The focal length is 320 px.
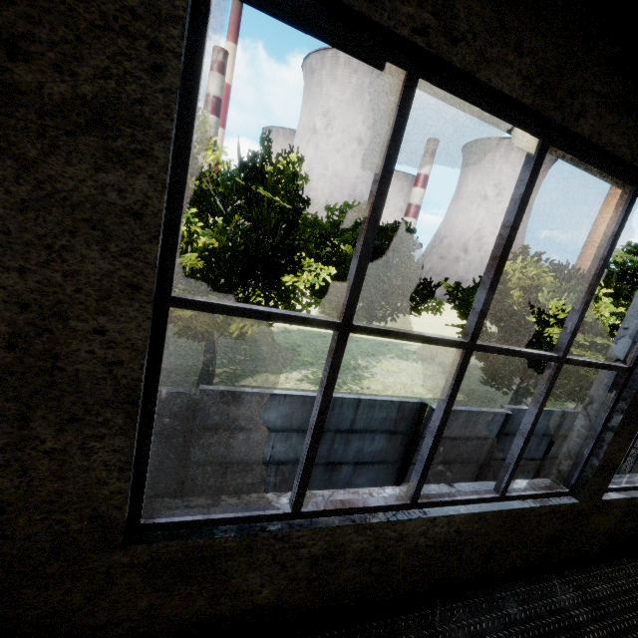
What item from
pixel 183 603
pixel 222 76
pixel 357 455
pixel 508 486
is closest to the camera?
pixel 183 603

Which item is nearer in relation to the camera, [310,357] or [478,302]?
[478,302]

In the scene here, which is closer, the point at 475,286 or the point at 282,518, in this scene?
the point at 282,518

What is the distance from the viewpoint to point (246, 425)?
7062mm

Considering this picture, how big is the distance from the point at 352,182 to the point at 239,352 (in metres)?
58.8

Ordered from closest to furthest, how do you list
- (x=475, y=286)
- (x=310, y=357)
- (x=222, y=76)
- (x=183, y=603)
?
(x=183, y=603) → (x=475, y=286) → (x=310, y=357) → (x=222, y=76)

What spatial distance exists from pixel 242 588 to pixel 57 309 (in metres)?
1.96

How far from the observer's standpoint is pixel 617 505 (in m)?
3.27

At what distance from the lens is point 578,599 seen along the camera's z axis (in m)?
3.05

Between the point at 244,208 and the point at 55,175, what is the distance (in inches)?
428

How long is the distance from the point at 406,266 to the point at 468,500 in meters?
19.3

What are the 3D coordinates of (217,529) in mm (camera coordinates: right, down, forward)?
(-593, 1235, 1869)

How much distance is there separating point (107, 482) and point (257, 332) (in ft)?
71.3

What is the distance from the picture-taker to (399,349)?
27812 mm

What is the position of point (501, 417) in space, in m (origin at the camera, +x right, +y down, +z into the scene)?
(5.35, 2.87, 9.34)

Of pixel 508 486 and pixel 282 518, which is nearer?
pixel 282 518

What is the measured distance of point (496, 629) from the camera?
8.55 ft

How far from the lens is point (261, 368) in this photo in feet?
56.5

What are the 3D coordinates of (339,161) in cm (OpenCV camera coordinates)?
(425, -3267, 6638)

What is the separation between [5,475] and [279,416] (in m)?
6.09

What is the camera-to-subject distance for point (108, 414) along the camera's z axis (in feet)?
4.71

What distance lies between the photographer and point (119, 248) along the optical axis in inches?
49.8

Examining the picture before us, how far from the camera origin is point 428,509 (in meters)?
2.43
